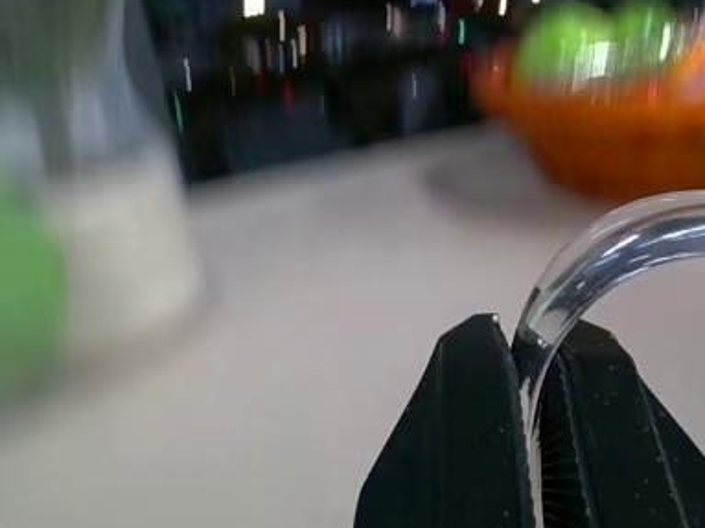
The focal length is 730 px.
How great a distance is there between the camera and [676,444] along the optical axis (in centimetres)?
6.7

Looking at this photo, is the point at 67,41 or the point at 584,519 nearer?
the point at 584,519

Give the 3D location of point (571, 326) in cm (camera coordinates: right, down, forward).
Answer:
(2.4, 0.7, 7.9)

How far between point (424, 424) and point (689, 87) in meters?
0.331

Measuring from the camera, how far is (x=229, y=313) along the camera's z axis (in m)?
0.343

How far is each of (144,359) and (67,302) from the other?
0.061m

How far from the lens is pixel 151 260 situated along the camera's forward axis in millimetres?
307

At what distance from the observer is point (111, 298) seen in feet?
0.969

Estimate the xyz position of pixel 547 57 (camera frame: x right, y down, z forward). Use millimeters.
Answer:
(119, -126, 440)

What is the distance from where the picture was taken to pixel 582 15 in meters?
0.458

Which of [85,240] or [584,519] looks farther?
[85,240]

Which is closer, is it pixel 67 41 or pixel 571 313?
pixel 571 313

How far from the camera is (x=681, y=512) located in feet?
0.195

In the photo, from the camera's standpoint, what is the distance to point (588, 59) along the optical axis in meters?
0.430

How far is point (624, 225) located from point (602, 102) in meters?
0.303

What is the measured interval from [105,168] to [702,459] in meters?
0.273

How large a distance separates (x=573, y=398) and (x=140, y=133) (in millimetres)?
282

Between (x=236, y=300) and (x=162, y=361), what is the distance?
0.174 ft

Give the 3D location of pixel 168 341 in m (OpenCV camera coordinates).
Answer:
(-0.077, 0.033, 0.322)

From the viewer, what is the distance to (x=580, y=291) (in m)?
0.079

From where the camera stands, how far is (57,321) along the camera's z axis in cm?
25.9
